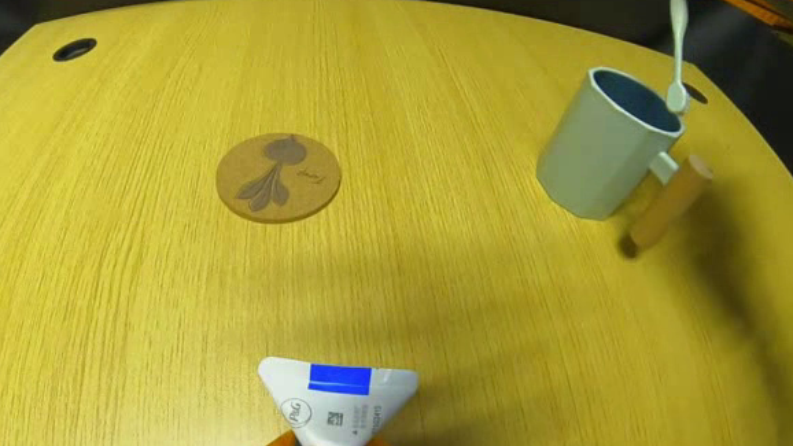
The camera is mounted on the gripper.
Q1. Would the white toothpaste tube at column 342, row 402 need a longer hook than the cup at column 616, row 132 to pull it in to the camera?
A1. no

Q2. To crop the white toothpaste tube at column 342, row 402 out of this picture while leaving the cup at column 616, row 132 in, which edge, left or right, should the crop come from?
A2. left

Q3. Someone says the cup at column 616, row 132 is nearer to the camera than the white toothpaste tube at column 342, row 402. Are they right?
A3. no

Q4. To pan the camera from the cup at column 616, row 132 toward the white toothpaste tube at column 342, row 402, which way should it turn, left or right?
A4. left

